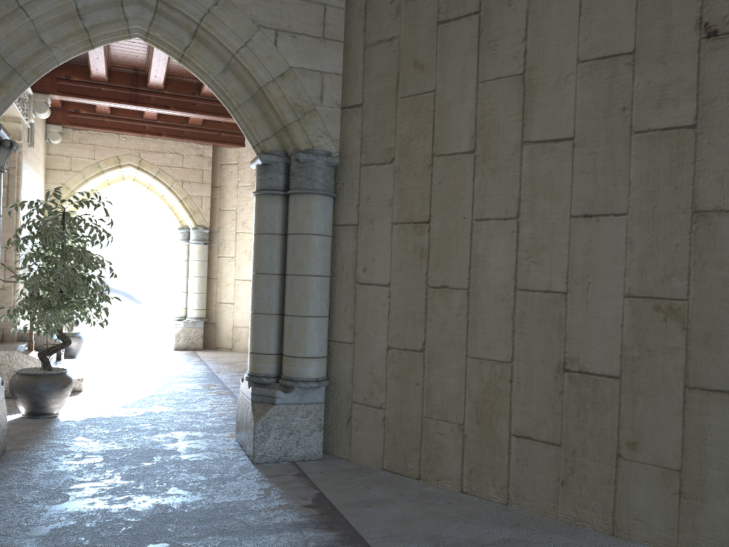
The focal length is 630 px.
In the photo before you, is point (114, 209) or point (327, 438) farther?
point (114, 209)

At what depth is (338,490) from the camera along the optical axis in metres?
3.10

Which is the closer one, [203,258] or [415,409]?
[415,409]

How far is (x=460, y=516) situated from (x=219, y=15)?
2808 millimetres

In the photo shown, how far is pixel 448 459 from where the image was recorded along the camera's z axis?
320 centimetres

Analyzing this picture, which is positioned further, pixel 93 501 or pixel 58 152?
pixel 58 152

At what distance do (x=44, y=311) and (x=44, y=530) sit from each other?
84.5 inches

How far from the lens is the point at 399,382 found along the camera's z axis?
340 centimetres

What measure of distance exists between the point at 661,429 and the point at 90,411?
387 cm

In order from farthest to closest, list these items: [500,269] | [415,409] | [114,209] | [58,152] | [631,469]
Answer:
1. [114,209]
2. [58,152]
3. [415,409]
4. [500,269]
5. [631,469]

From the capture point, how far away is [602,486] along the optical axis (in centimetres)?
269

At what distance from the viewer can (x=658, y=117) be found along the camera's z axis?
8.39 ft

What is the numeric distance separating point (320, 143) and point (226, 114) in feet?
14.3

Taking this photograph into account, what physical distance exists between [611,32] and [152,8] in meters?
2.31

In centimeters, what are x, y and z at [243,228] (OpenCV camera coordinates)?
(-174, -106, 906)

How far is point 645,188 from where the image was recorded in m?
2.59

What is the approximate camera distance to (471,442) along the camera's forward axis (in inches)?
122

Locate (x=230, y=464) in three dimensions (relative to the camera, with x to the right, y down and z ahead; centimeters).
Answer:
(-74, 89, 346)

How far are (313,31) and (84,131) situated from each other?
6.01 m

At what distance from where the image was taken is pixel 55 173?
8.31 m

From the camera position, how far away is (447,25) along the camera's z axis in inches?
127

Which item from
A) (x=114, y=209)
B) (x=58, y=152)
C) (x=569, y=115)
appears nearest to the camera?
(x=569, y=115)

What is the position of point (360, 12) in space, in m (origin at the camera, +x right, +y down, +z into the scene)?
(-0.02, -1.66, 3.61)
